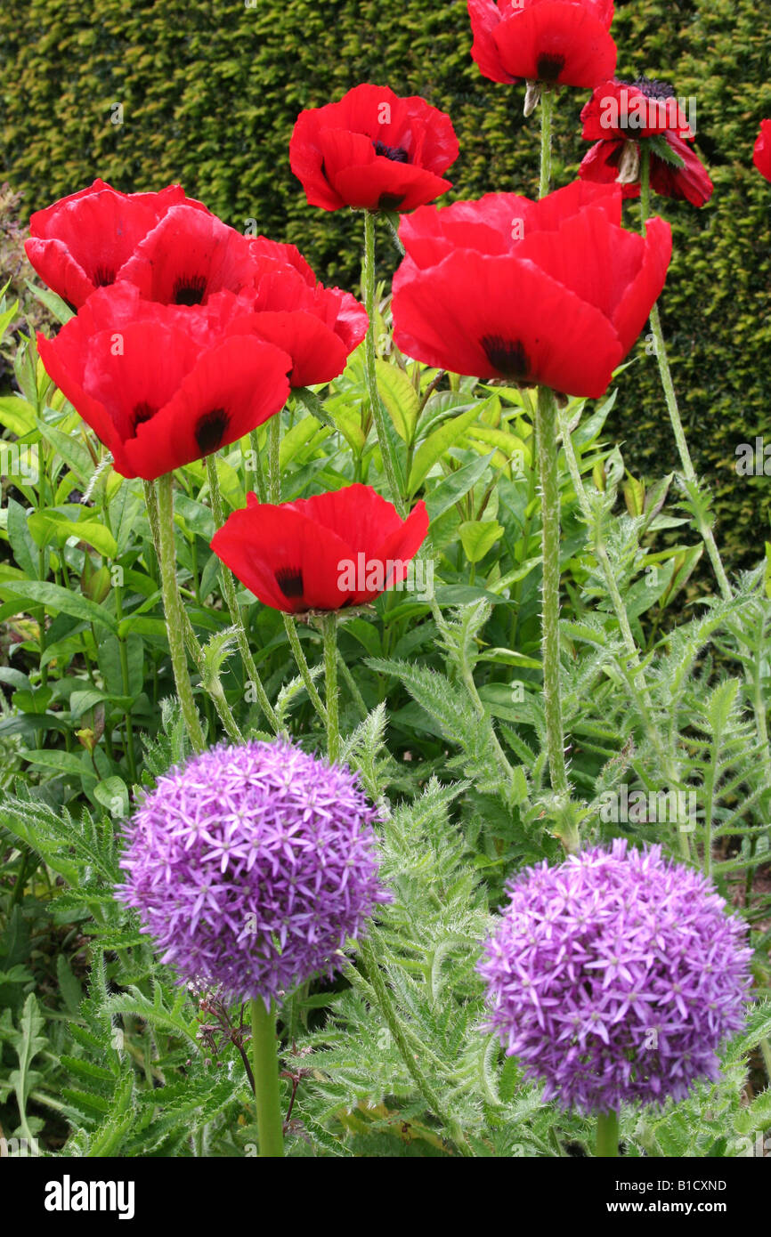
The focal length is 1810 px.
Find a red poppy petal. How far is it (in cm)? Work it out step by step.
Pixel: (504, 324)
Endpoints: (395, 292), (620, 357)
Apparent span = sqrt((620 - 395)^2 + (357 - 292)^2) = 234 px
Physical span ≈ 10.2 cm
Distance from the camera = focal length * physical span / apparent span = 1810 * 10.2 / 234 = 78.9 cm
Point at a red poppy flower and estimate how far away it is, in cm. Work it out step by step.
Pixel: (529, 287)
Endpoints: (393, 300), (665, 278)
Apparent span = sqrt((665 - 393)^2 + (300 - 278)^2) = 273 px
Physical span ≈ 11.9 cm
Distance from the camera = focal length * physical span / apparent span = 1810 * 11.9 / 273 = 78.9 cm
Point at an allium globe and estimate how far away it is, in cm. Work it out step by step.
Pixel: (615, 976)
Endpoints: (526, 869), (697, 1078)
Apparent span = sqrt((697 - 526)^2 + (1078 - 869)^2) = 270 px
Physical span ≈ 10.5 cm
Distance from the camera = focal length * physical span / apparent span = 1810 * 10.5 / 270 = 70.4 cm
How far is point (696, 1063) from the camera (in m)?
0.725
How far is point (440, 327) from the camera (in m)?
0.816
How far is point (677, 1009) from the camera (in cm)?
70.1
